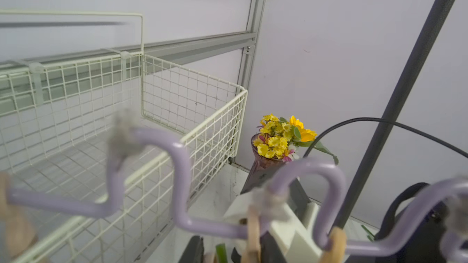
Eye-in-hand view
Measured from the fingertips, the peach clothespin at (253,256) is 13 mm away.
